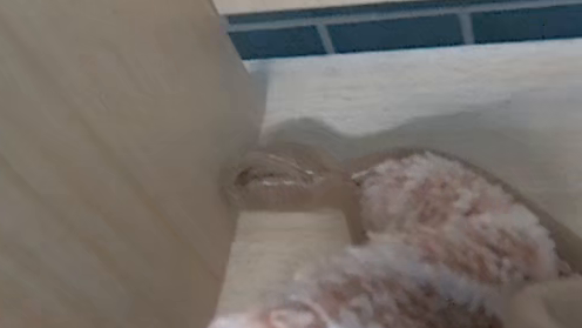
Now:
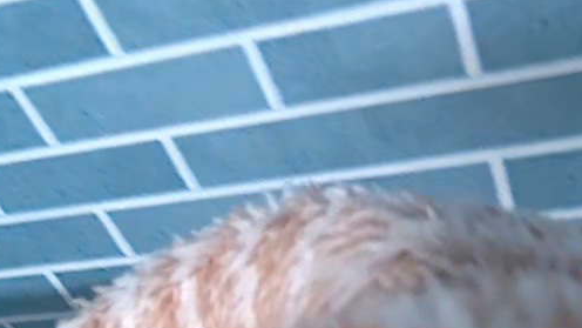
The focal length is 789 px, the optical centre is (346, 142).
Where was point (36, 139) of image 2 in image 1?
out of view
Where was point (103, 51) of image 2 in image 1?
out of view
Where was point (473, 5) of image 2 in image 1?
out of view
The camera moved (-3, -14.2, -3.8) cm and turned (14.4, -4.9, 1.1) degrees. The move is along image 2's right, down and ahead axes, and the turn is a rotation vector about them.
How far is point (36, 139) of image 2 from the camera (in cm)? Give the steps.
Same point in image 1: out of view, so can't triangulate
Depth ~ 39.4 cm
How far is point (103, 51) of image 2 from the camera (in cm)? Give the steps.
Same point in image 1: out of view, so can't triangulate
Depth ~ 35.1 cm
